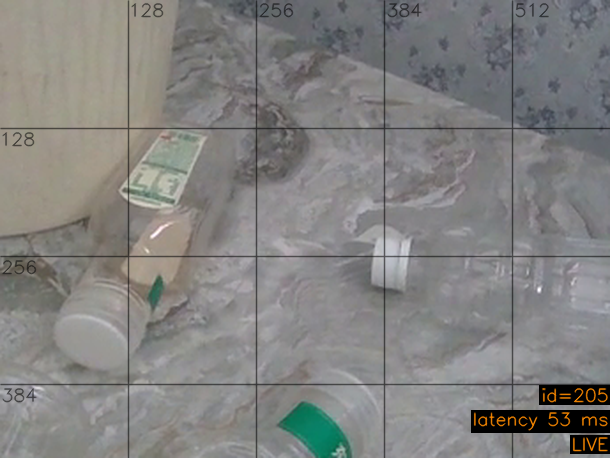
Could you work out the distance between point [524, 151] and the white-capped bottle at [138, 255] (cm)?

approximately 36.9 cm

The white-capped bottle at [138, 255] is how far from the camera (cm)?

approximately 35.4 cm

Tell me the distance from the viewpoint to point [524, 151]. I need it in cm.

approximately 59.2 cm

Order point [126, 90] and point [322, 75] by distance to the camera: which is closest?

point [126, 90]

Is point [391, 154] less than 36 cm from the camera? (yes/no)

no

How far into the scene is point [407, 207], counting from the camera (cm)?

approximately 50.1 cm

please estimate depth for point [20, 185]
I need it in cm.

approximately 38.3 cm

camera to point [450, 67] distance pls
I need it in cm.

approximately 71.3 cm

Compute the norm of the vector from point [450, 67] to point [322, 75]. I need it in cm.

approximately 15.7 cm

